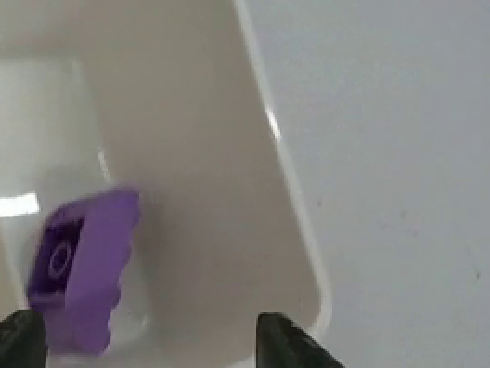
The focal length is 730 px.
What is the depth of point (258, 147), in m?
0.235
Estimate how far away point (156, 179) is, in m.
0.281
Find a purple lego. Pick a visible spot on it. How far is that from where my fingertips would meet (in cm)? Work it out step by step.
Where the fingertips would meet: pixel (159, 327), depth: about 14.9 cm
Purple lego: pixel (82, 257), depth: about 25.0 cm
Ahead = object depth - fingertip depth = 25.0 - 14.9 = 10.1 cm
Right of the fingertips: about -3.0 cm
Down from the fingertips: about -1.3 cm
Straight-line distance = sqrt(ahead^2 + right^2 + down^2) = sqrt(10.1^2 + (-3.0)^2 + (-1.3)^2) = 10.6 cm
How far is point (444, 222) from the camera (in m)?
0.413
